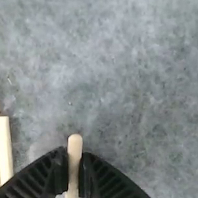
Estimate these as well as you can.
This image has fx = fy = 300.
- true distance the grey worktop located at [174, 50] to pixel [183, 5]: 17 mm
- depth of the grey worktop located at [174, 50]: 117 mm
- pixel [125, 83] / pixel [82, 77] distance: 18 mm
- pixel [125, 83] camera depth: 121 mm
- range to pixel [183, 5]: 115 mm
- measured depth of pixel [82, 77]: 124 mm
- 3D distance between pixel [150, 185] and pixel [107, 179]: 26 mm
